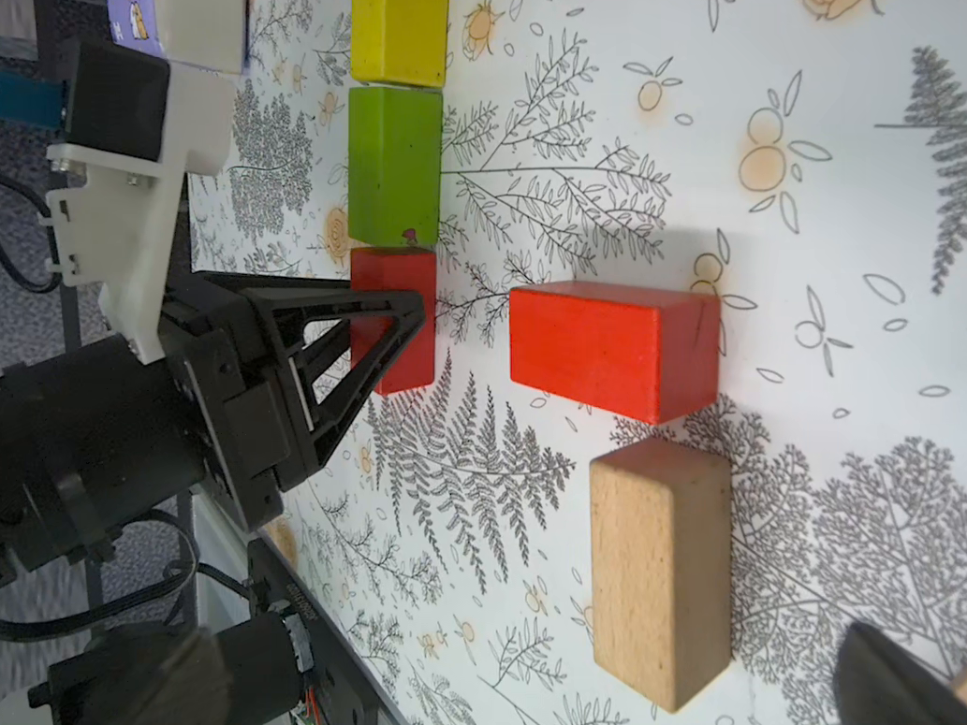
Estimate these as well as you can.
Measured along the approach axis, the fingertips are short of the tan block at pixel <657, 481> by 6.7 centimeters.
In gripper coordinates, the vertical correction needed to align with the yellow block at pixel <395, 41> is 6.2 centimeters up.
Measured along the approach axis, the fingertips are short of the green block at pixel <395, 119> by 19.6 centimeters.
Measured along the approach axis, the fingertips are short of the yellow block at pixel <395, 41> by 20.2 centimeters.
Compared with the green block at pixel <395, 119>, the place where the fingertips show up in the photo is lower.
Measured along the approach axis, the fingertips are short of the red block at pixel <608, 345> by 8.6 centimeters.
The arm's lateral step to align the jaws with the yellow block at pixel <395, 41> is 5.2 centimeters to the left.
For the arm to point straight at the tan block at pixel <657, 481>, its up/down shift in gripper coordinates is 2.6 centimeters down.
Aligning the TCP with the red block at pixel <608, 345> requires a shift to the right.
